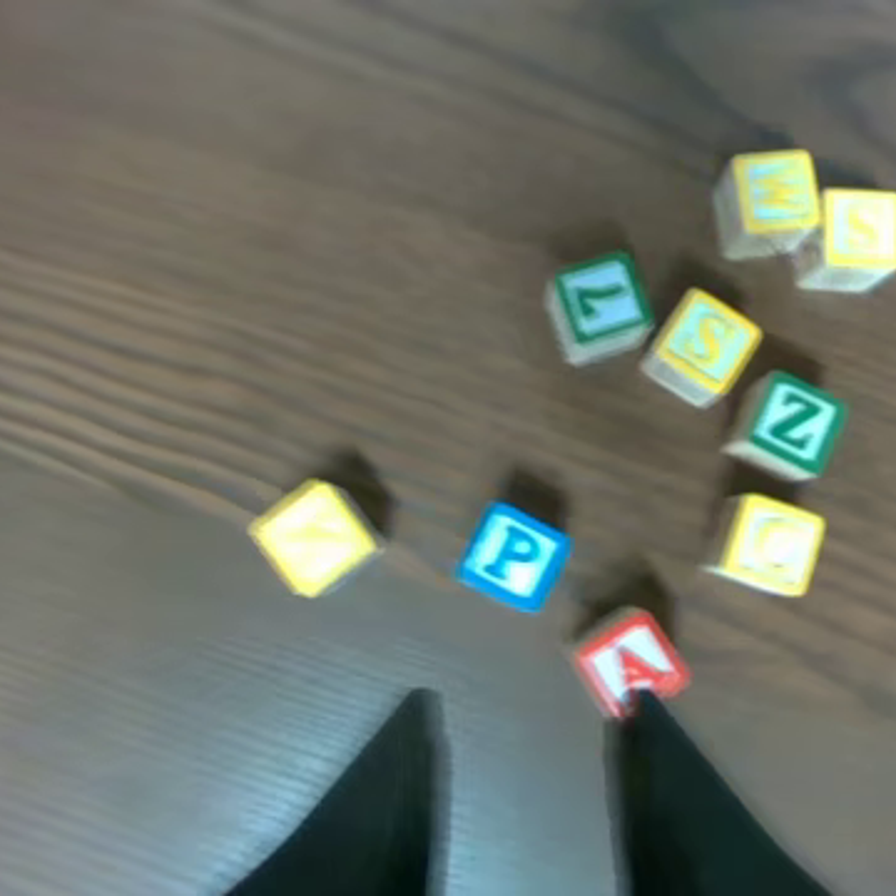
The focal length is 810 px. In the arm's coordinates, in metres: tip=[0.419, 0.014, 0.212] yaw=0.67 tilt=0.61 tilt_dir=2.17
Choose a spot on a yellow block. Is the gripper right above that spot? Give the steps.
Yellow block: at (859, 210)
Spot straight below the gripper: (492, 625)
Offset right in the picture ≈ 0.136 m
Offset up in the picture ≈ 0.156 m
Picture right, in the arm's axes = (cos(yaw), sin(yaw)) = (cos(0.67), sin(0.67)) = (0.784, 0.621)
Picture up, in the arm's axes = (-sin(yaw), cos(yaw)) = (-0.621, 0.784)
Move = offset right × picture right + offset up × picture up = 0.136 × (0.784, 0.621) + 0.156 × (-0.621, 0.784) = (0.010, 0.207) m
New position = tip + move = (0.419, 0.014) + (0.010, 0.207) = (0.429, 0.221) m
Length of the move = √(0.010² + 0.207²) = 0.207 m
Lined up (within 0.02 m)? 0.207 ≥ 0.02, so no
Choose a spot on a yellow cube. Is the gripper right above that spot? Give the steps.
Yellow cube: at (312, 533)
Spot straight below the gripper: (492, 625)
Offset right in the picture ≈ -0.064 m
Offset up in the picture ≈ 0.032 m
Picture right, in the arm's axes = (cos(yaw), sin(yaw)) = (cos(0.67), sin(0.67)) = (0.784, 0.621)
Picture up, in the arm's axes = (-sin(yaw), cos(yaw)) = (-0.621, 0.784)
Move = offset right × picture right + offset up × picture up = -0.064 × (0.784, 0.621) + 0.032 × (-0.621, 0.784) = (-0.070, -0.015) m
New position = tip + move = (0.419, 0.014) + (-0.070, -0.015) = (0.349, -0.001) m
Length of the move = √((-0.070)² + (-0.015)²) = 0.072 m
Lined up (within 0.02 m)? 0.072 ≥ 0.02, so no
